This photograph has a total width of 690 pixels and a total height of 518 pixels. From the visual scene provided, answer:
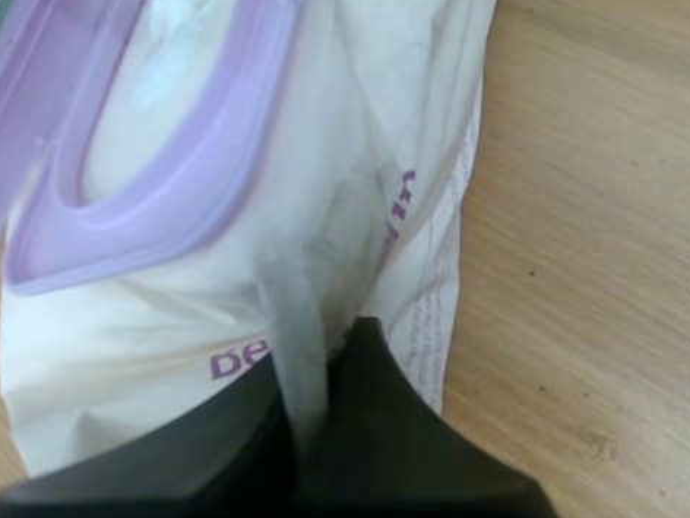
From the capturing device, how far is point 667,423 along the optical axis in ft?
0.450

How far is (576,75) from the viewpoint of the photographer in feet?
0.566

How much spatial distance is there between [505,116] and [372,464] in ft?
0.457

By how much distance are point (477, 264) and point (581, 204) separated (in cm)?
3.5

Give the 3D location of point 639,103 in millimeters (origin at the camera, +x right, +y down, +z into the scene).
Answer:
(90, -48, 163)

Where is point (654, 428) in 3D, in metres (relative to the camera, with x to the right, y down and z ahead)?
(0.078, 0.043, 0.138)

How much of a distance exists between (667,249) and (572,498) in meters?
0.071

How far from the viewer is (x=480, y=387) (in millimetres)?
154

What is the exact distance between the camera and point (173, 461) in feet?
0.225

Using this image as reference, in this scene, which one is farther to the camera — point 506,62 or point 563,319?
point 506,62

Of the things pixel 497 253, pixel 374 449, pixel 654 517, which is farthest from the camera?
pixel 497 253

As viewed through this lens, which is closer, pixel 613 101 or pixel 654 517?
pixel 654 517

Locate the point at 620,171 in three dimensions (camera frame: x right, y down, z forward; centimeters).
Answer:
(8.1, -2.6, 15.9)

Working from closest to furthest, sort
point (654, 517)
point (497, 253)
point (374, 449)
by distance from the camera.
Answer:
point (374, 449)
point (654, 517)
point (497, 253)

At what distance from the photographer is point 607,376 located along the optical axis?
0.145 meters

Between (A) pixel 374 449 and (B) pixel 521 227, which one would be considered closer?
(A) pixel 374 449

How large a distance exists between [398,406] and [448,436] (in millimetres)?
12

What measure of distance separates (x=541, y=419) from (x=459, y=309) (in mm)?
37

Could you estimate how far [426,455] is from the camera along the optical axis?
68 mm

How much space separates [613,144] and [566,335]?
0.198 ft

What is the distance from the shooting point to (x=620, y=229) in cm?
15.4

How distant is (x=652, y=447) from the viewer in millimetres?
137

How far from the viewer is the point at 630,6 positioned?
174mm
